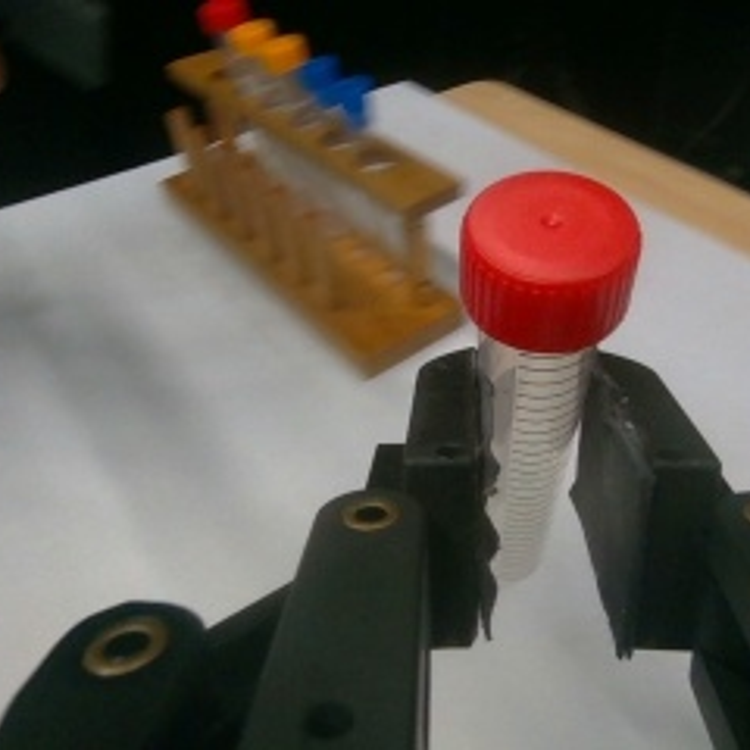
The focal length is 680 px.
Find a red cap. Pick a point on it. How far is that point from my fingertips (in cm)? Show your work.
Where the fingertips would meet: at (517, 426), depth ≈ 11.2 cm
Red cap: at (551, 226), depth ≈ 6.9 cm
Ahead = object depth - fingertip depth = 6.9 - 11.2 = -4.3 cm
Right of the fingertips ≈ 0.0 cm
Down from the fingertips ≈ -2.3 cm
Total distance = sqrt(ahead^2 + right^2 + down^2) = sqrt((-4.3)^2 + 0.0^2 + (-2.3)^2) = 4.9 cm
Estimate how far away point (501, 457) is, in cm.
9.9
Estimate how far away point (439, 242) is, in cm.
42.6
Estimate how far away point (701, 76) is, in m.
1.40
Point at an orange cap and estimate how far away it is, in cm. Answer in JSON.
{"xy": [282, 54], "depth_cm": 33.0}
